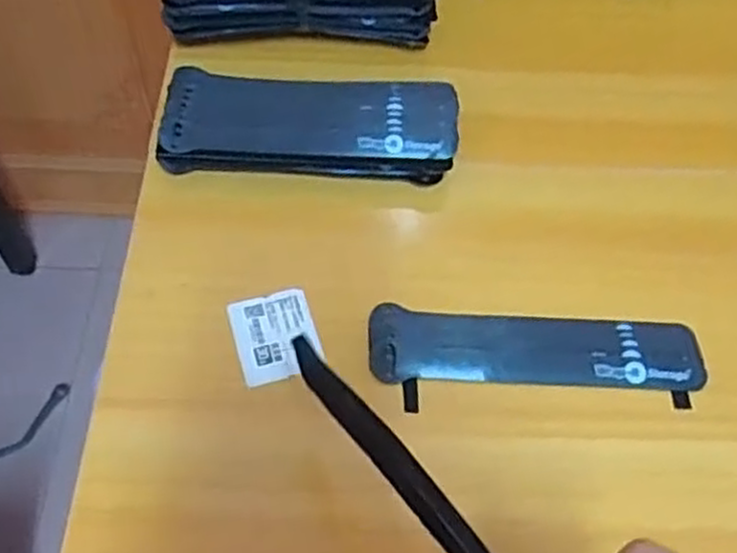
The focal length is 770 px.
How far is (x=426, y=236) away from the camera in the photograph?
0.51 metres

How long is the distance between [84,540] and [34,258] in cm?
77.9

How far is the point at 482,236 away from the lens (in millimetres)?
514

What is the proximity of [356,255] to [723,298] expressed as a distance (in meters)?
0.24

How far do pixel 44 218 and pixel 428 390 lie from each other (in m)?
0.88

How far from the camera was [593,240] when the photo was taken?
0.51 metres

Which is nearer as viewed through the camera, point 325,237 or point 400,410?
point 400,410

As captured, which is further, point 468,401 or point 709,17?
point 709,17

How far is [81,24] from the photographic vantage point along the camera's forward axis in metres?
0.83

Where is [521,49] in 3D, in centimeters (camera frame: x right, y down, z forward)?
(12.7, -18.8, 63.7)

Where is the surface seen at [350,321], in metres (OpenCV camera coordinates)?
(-0.011, 0.028, 0.474)

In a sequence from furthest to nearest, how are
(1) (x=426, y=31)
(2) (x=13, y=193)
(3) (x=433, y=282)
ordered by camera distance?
(2) (x=13, y=193) → (1) (x=426, y=31) → (3) (x=433, y=282)

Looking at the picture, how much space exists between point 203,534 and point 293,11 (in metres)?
0.38

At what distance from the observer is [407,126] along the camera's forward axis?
20.80 inches

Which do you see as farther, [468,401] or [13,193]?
[13,193]

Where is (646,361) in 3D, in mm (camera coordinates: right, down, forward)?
(168, 52, 467)

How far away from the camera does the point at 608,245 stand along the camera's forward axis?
1.683ft

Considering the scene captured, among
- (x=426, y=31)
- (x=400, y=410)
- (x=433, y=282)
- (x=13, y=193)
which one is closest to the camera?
(x=400, y=410)

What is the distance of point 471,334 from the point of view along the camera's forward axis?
478 millimetres

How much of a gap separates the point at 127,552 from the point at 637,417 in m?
0.30

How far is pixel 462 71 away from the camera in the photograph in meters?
0.62

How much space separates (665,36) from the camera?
2.135 ft
